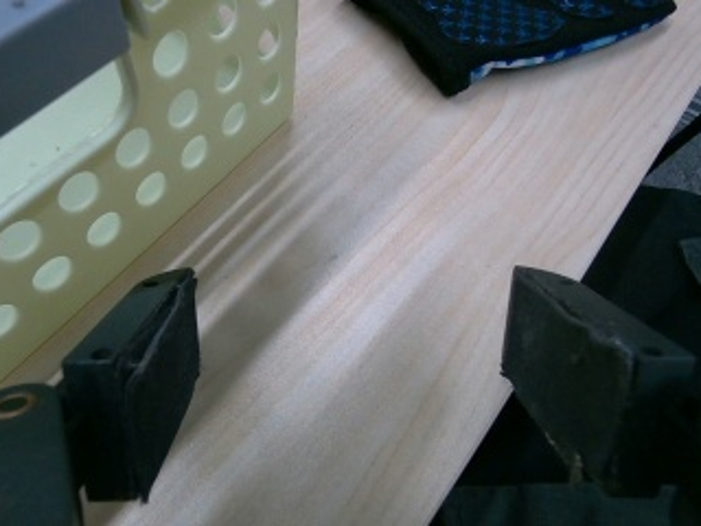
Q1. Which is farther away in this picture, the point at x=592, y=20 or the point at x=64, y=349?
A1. The point at x=592, y=20.

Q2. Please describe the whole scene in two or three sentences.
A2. A light wood-grain surface runs diagonally through the view, with a pale yellow basket full of round holes at the upper left and a black and blue patterned fabric-like item at the top. Dark gripper parts appear in the lower portion of the image, and soft shadows fall across the wood. Beyond the right edge of the surface, there is dark material.

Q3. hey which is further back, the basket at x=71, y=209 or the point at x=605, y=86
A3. The point at x=605, y=86.

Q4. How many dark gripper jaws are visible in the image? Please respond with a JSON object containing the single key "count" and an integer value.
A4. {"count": 2}

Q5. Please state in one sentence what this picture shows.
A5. The picture shows a pale wooden surface with a cream-coloured perforated basket and a black and blue patterned item on it, viewed from a robotic gripper.

